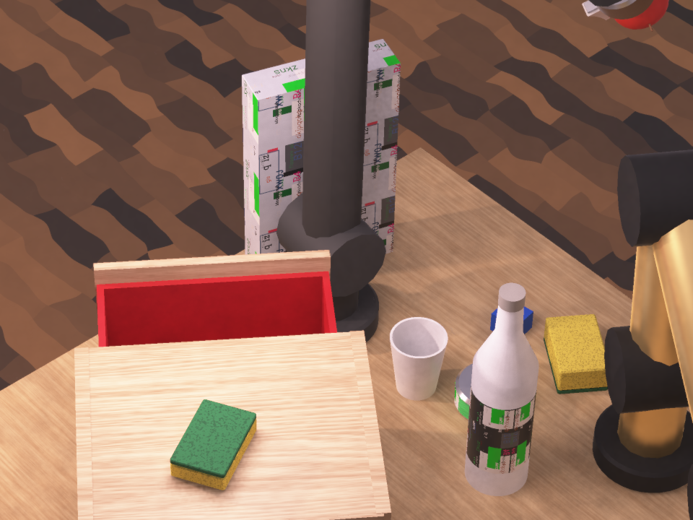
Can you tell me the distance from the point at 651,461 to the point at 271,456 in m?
0.567

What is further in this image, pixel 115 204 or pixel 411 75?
pixel 411 75

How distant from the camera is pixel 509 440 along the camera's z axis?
8.823 ft

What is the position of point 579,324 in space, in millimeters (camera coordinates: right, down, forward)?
(293, 81, 2912)

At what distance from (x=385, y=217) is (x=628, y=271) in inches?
48.94

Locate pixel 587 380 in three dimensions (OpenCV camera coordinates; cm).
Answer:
(29.9, 14.9, 286.6)

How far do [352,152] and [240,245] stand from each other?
58.31 inches

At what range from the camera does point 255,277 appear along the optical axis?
2.652 metres

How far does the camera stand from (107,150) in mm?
4387

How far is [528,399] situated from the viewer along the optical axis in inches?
104.56

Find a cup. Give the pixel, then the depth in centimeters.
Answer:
(417, 356), 288.5 centimeters

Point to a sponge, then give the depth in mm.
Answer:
(213, 444), 2374 mm

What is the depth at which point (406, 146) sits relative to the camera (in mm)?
4408

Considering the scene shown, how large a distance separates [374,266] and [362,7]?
39.7 cm

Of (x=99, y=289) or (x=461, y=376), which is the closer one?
(x=99, y=289)

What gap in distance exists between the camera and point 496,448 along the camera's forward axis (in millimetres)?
2698

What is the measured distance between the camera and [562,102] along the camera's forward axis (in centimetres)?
451.4

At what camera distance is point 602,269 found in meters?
4.170

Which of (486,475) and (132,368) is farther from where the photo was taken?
(486,475)
